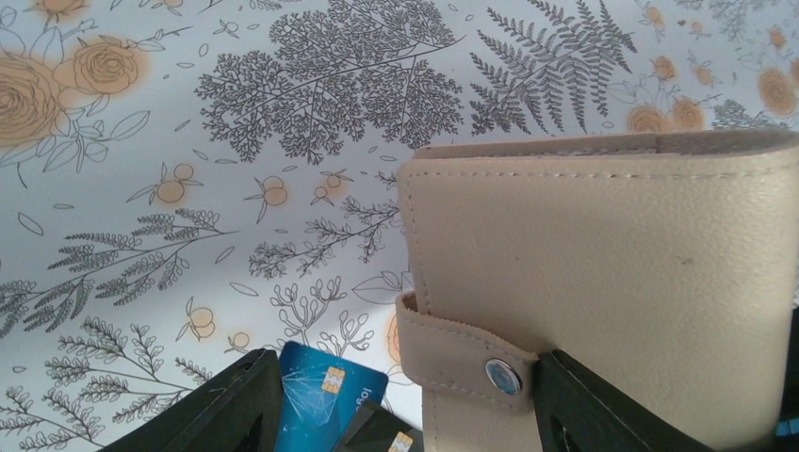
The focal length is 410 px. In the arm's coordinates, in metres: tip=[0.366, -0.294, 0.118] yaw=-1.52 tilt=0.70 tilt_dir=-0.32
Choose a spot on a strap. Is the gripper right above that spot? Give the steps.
Strap: pixel (462, 363)
Where the gripper would land: (409, 372)
Error right in the image ≈ 0.010 m
Error up in the image ≈ 0.002 m
Image right, in the arm's axes = (cos(yaw), sin(yaw)) = (cos(-1.52), sin(-1.52)) = (0.051, -0.999)
Image up, in the arm's axes = (-sin(yaw), cos(yaw)) = (0.999, 0.051)
Move = error right × image right + error up × image up = 0.010 × (0.051, -0.999) + 0.002 × (0.999, 0.051) = (0.003, -0.010) m
Goal = tip + move = (0.366, -0.294) + (0.003, -0.010) = (0.369, -0.304) m
Distance to move = √(0.003² + (-0.010)²) = 0.010 m
Lined up (within 0.02 m)? 0.010 < 0.02, so yes
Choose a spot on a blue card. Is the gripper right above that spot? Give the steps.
Blue card: pixel (328, 385)
Where the gripper would land: (409, 372)
Error right in the image ≈ -0.006 m
Error up in the image ≈ -0.020 m
Image right, in the arm's axes = (cos(yaw), sin(yaw)) = (cos(-1.52), sin(-1.52)) = (0.051, -0.999)
Image up, in the arm's axes = (-sin(yaw), cos(yaw)) = (0.999, 0.051)
Move = error right × image right + error up × image up = -0.006 × (0.051, -0.999) + (-0.020) × (0.999, 0.051) = (-0.020, 0.005) m
Goal = tip + move = (0.366, -0.294) + (-0.020, 0.005) = (0.346, -0.289) m
Distance to move = √((-0.020)² + 0.005²) = 0.021 m
Lined up (within 0.02 m)? 0.021 ≥ 0.02, so no
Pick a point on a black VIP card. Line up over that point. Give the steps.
Black VIP card: pixel (378, 432)
Where the gripper would land: (409, 372)
Error right in the image ≈ 0.018 m, after correcting for the viewing angle (in raw pixels, the point is left of the landing spot)
Error up in the image ≈ -0.042 m
Image right, in the arm's axes = (cos(yaw), sin(yaw)) = (cos(-1.52), sin(-1.52)) = (0.051, -0.999)
Image up, in the arm's axes = (-sin(yaw), cos(yaw)) = (0.999, 0.051)
Move = error right × image right + error up × image up = 0.018 × (0.051, -0.999) + (-0.042) × (0.999, 0.051) = (-0.041, -0.020) m
Goal = tip + move = (0.366, -0.294) + (-0.041, -0.020) = (0.325, -0.314) m
Distance to move = √((-0.041)² + (-0.020)²) = 0.046 m
Already lined up (within 0.02 m)? 0.046 ≥ 0.02, so no
